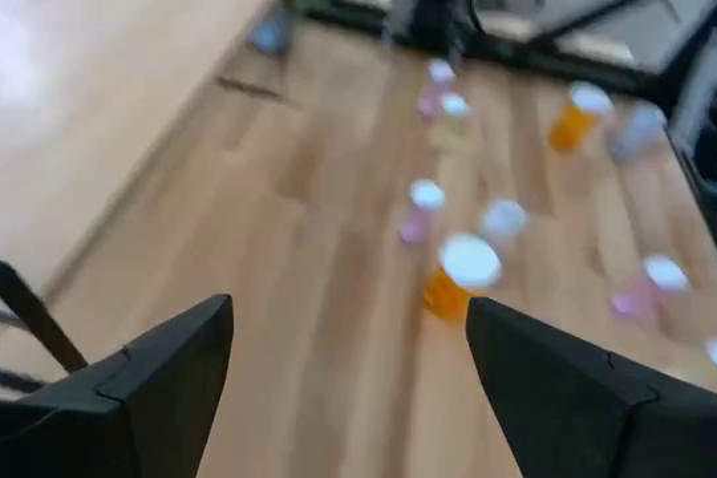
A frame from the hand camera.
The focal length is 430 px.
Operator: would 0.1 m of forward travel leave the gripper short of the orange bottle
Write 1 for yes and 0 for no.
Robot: 1
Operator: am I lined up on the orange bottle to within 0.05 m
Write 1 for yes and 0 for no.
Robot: 0
